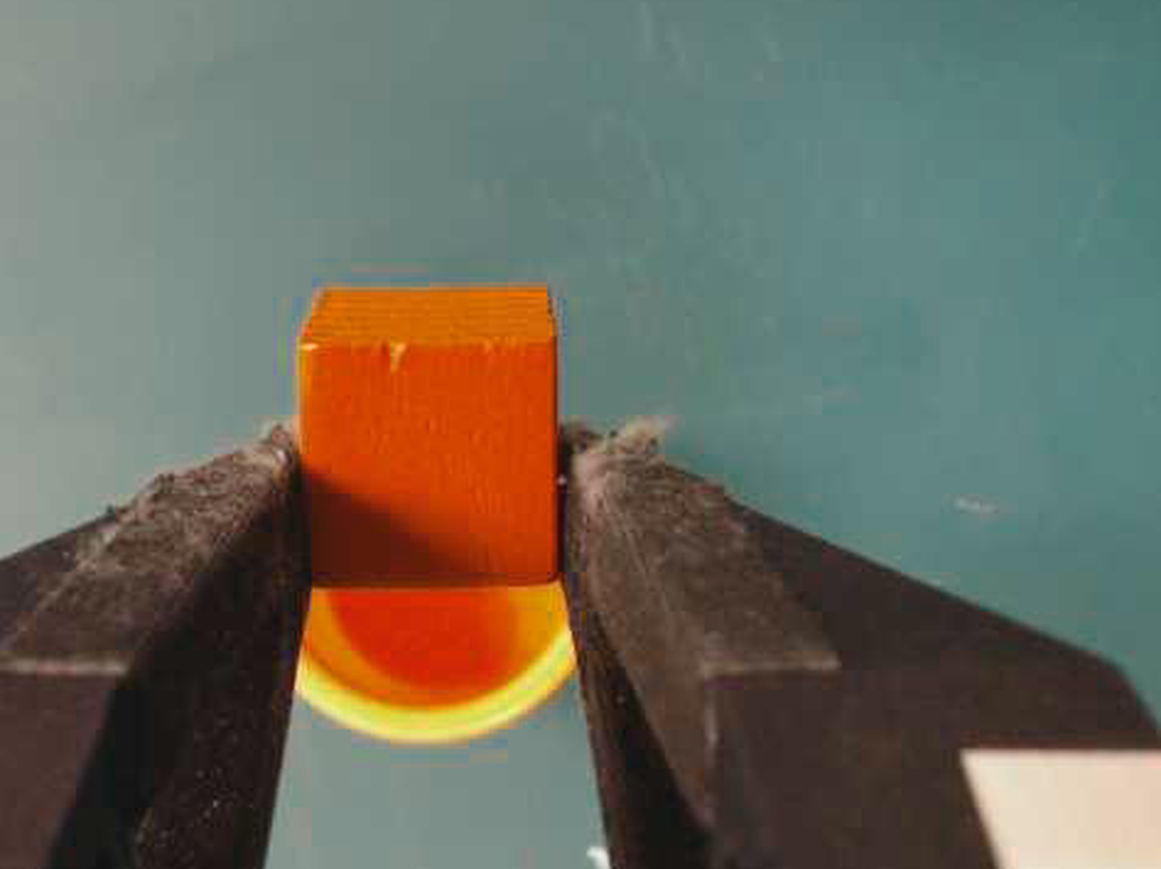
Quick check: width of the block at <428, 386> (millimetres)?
About 24 mm.
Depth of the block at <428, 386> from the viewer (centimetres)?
Roughly 14.8 cm from the viewpoint.
